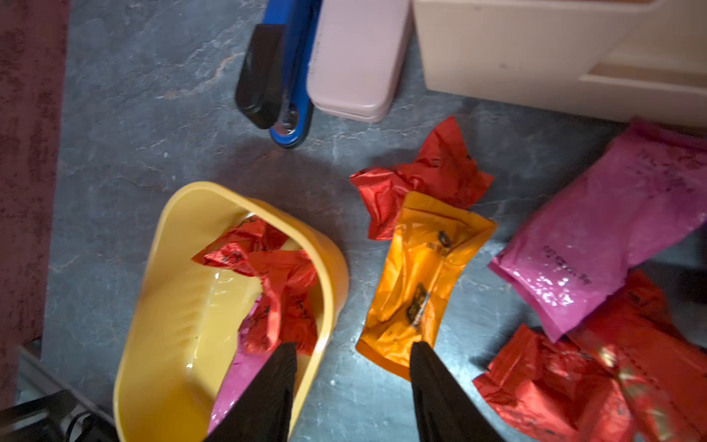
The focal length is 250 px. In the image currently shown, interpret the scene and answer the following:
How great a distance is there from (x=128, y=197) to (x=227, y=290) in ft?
0.633

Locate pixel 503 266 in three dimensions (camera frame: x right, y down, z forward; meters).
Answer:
(0.097, 0.028, 0.155)

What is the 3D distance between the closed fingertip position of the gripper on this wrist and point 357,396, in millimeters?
152

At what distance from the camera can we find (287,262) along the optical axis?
0.183m

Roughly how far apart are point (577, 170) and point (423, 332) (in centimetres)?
14.3

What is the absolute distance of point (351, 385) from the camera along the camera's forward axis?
0.711 feet

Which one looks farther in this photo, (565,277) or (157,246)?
(157,246)

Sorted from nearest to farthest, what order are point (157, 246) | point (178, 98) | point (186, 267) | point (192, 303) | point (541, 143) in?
point (541, 143)
point (157, 246)
point (186, 267)
point (192, 303)
point (178, 98)

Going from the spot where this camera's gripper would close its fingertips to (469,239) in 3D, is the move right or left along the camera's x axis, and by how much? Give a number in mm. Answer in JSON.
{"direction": "right", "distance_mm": 72}

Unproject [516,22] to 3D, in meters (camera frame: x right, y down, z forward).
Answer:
(0.070, -0.076, 0.103)

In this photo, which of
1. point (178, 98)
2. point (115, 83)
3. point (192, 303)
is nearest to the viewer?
point (192, 303)

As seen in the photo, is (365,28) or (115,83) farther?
(115,83)

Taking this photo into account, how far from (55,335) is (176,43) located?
44.6 cm

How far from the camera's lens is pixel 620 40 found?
0.313 ft

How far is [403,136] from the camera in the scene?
0.201 m

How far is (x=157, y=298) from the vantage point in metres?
0.221

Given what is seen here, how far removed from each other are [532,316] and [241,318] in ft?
0.828

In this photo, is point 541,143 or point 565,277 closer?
point 565,277

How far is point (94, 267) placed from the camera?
0.345m

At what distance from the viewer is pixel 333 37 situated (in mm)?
187

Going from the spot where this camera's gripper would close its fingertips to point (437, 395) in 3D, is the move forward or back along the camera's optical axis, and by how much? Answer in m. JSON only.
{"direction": "back", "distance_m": 0.028}

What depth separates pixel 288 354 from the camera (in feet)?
0.289

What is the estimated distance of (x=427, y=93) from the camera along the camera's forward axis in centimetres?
19.4

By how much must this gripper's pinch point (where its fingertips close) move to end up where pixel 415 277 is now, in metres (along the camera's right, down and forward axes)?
(0.044, -0.014, 0.072)

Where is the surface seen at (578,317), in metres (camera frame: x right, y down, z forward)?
(0.129, 0.052, 0.140)

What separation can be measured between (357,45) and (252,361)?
24.1cm

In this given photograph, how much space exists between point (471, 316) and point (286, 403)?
0.493ft
